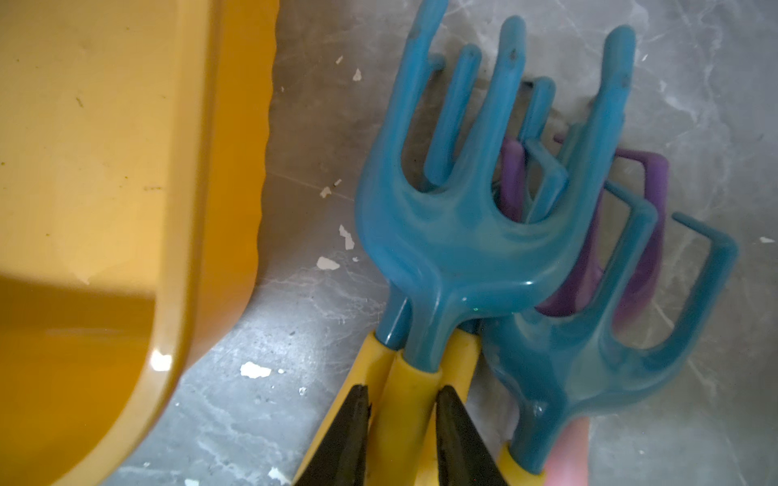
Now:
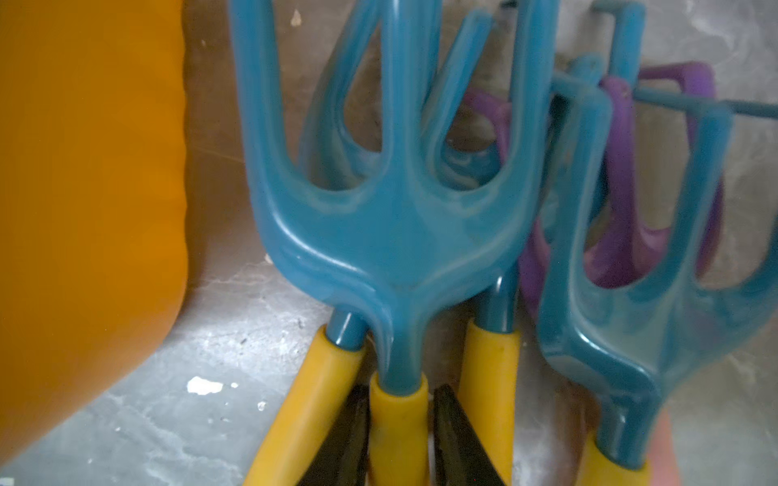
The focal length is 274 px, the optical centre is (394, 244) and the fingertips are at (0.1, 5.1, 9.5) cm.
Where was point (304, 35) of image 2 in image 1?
[363, 88]
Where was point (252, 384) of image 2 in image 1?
[296, 371]
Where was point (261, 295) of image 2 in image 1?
[311, 294]
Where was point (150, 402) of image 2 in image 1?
[208, 382]
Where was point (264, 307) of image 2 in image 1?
[312, 305]
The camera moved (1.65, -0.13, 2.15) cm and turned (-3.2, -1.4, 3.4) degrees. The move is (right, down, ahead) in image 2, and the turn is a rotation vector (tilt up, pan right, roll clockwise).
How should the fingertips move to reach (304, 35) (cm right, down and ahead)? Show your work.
In image 1: (363, 88)
Lens distortion: small
Corrected for the turn = (363, 88) rotated by (3.2, 1.4, -3.4) degrees = (359, 70)
Disparity in x = 359 - 304 = 55 px
Pixels from centre = 359 - 394 = -35 px
Depth = (focal length · move right - pixels from centre · move ahead) / disparity = (274 · 1.65 - (-35) · 2.15) / 55 = (452.1 - (-75.25)) / 55 = 527.35 / 55 = 9.6 cm
Right of the camera ≈ -3.2 cm
Down from the camera ≈ -6.8 cm
From the fingertips = (right, down, depth) - fingertips = (-3.2, -6.8, 9.6) - (0.1, 5.1, 9.5) = (-3.3, -11.9, 0.1) cm
Is that point where the fingertips would close? no
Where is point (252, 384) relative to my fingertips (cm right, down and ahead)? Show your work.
In image 1: (296, 371)
Lens distortion: small
Corrected for the turn = (296, 371) rotated by (3.2, 1.4, -3.4) degrees = (313, 357)
Disparity in x = 313 - 252 = 61 px
Pixels from centre = 313 - 394 = -81 px
Depth = (focal length · move right - pixels from centre · move ahead) / disparity = (274 · 1.65 - (-81) · 2.15) / 61 = (452.1 - (-174.15)) / 61 = 626.25 / 61 = 10.3 cm
Right of the camera ≈ -5.4 cm
Down from the camera ≈ 4.9 cm
From the fingertips = (right, down, depth) - fingertips = (-5.4, 4.9, 10.3) - (0.1, 5.1, 9.5) = (-5.5, -0.2, 0.8) cm
Is that point where the fingertips would close? no
